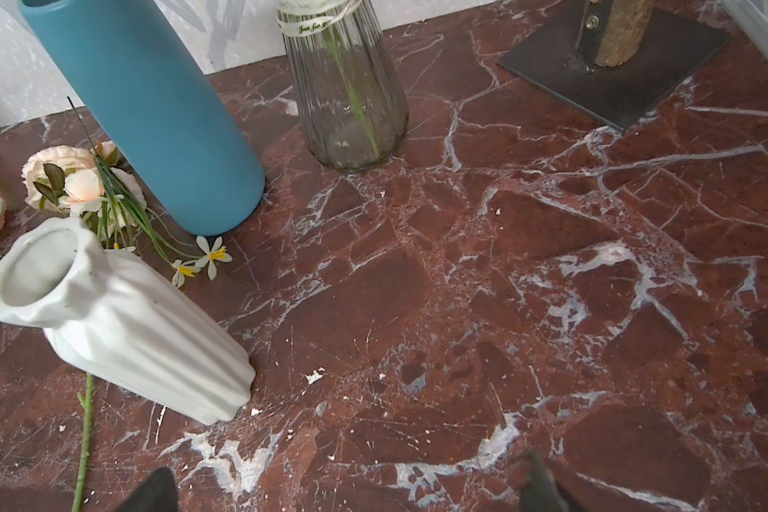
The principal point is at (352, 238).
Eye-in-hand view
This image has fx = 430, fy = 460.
<question>Give the blue vase's coordinates in the camera frame, in cm, with axes x right, y down, z forward.</question>
<answer>-15.2, -12.6, 26.4</answer>
<question>What is the 3D position of the marble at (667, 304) relative to the camera, given as x, y, z in cm with axes x right, y down, z forward?</question>
<answer>22.1, 3.9, 29.4</answer>
